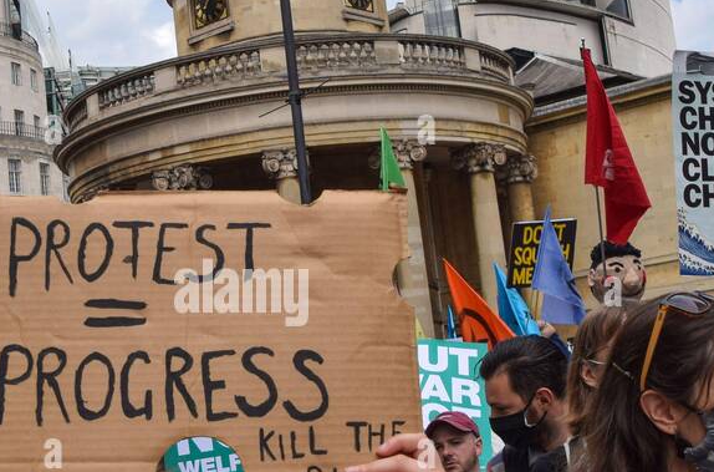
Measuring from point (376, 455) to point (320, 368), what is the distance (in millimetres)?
196

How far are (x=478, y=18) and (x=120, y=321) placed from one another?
60.9 meters

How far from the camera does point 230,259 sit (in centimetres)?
240

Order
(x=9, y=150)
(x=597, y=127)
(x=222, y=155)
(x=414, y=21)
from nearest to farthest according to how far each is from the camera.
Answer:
(x=597, y=127) → (x=222, y=155) → (x=414, y=21) → (x=9, y=150)

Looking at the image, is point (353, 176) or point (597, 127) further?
point (353, 176)

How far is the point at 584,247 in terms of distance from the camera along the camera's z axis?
38.7m

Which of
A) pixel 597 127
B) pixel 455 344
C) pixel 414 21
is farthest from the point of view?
pixel 414 21

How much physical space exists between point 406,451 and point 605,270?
6.01 m

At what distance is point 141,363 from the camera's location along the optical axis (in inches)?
92.5

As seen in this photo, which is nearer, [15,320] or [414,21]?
[15,320]

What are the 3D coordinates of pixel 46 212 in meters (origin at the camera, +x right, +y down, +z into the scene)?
(-0.60, -0.05, 2.42)

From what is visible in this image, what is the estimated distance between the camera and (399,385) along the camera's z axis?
92.3 inches

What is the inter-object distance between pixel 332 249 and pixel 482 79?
3258 cm

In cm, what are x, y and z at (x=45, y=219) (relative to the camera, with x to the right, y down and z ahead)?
(-60, -3, 241)

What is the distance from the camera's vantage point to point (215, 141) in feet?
107

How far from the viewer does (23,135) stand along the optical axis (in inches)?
2900

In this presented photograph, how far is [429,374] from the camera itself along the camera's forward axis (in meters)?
7.97

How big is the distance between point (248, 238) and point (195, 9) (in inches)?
1431

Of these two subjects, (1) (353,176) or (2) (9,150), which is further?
(2) (9,150)

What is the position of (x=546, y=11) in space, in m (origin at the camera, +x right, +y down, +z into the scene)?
(9.29, -10.99, 64.80)

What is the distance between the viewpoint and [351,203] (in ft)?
7.86

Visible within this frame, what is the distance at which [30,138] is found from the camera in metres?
74.1

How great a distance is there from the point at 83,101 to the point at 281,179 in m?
6.65
